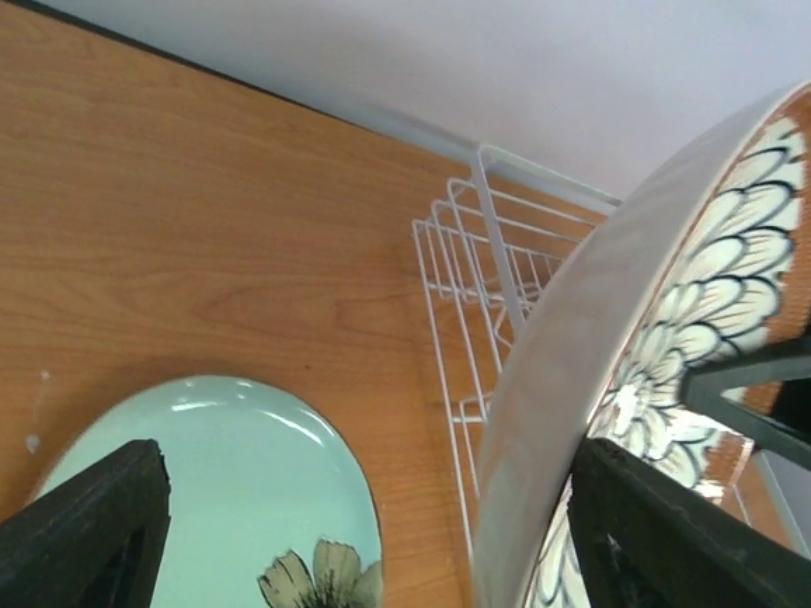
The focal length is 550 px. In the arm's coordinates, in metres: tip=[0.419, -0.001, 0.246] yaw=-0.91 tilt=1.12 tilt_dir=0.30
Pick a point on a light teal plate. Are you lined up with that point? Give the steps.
Light teal plate: pixel (270, 482)
Where the gripper would land if it went straight down: (76, 565)
Error right in the image ~ 0.093 m
Error up in the image ~ 0.048 m
Image right, in the arm's axes = (cos(yaw), sin(yaw)) = (cos(-0.91), sin(-0.91)) = (0.614, -0.790)
Image up, in the arm's axes = (-sin(yaw), cos(yaw)) = (0.790, 0.614)
Move = error right * image right + error up * image up = 0.093 * (0.614, -0.790) + 0.048 * (0.790, 0.614) = (0.095, -0.044) m
New position = tip + move = (0.419, -0.001) + (0.095, -0.044) = (0.514, -0.045) m
Distance to move = sqrt(0.095**2 + (-0.044)**2) = 0.105 m
Lined up (within 0.02 m)? 0.105 >= 0.02, so no
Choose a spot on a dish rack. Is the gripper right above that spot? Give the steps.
Dish rack: pixel (494, 242)
Where the gripper would land if it went straight down: (76, 565)
Error right in the image ~ 0.202 m
Error up in the image ~ 0.206 m
Image right, in the arm's axes = (cos(yaw), sin(yaw)) = (cos(-0.91), sin(-0.91)) = (0.614, -0.790)
Image up, in the arm's axes = (-sin(yaw), cos(yaw)) = (0.790, 0.614)
Move = error right * image right + error up * image up = 0.202 * (0.614, -0.790) + 0.206 * (0.790, 0.614) = (0.287, -0.033) m
New position = tip + move = (0.419, -0.001) + (0.287, -0.033) = (0.706, -0.034) m
Distance to move = sqrt(0.287**2 + (-0.033)**2) = 0.289 m
Lined up (within 0.02 m)? 0.289 >= 0.02, so no
